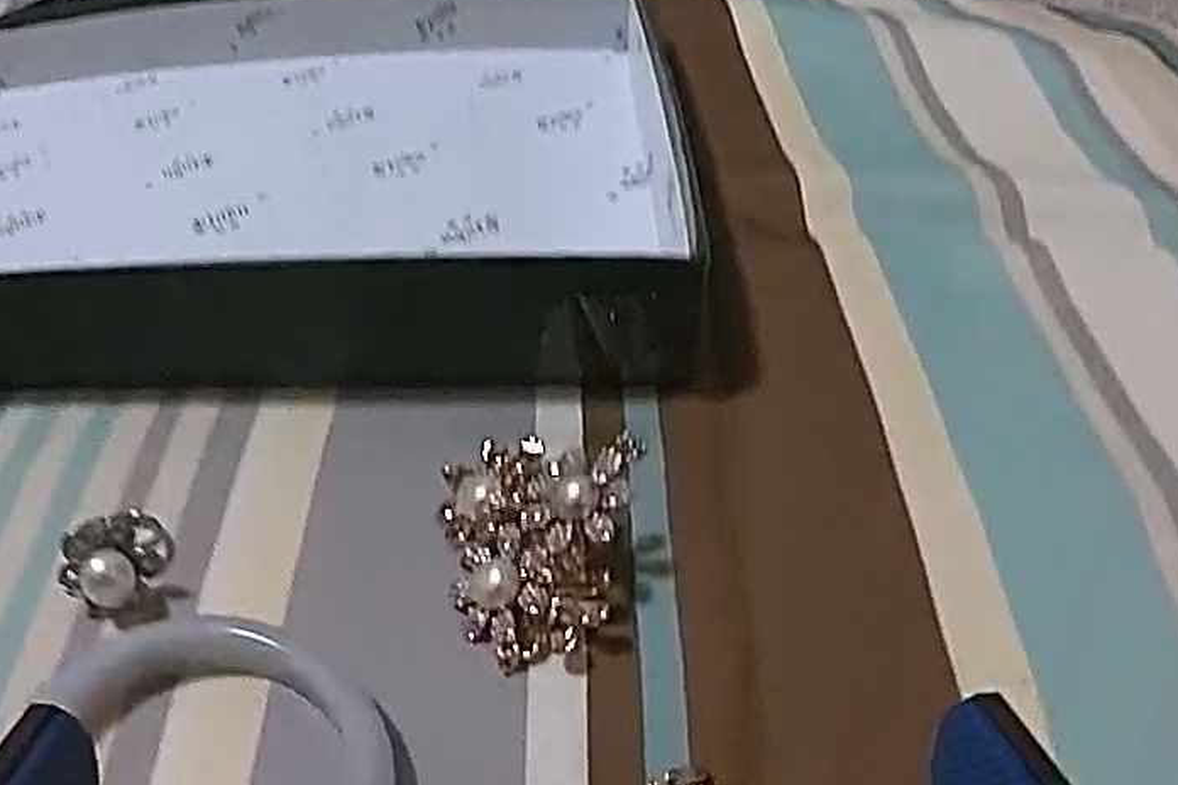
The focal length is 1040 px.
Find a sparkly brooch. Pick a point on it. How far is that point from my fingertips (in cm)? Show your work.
Where the fingertips would meet: pixel (515, 715), depth ~ 12.9 cm
Sparkly brooch: pixel (533, 526), depth ~ 18.9 cm
Forward = object depth - fingertip depth = 18.9 - 12.9 = 6.0 cm
Right of the fingertips ~ 0.4 cm
Down from the fingertips ~ -1.9 cm
Distance = sqrt(forward**2 + right**2 + down**2) = sqrt(6.0**2 + 0.4**2 + (-1.9)**2) = 6.3 cm
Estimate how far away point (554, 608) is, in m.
0.181
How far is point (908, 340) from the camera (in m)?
0.245
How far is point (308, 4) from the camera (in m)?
0.379
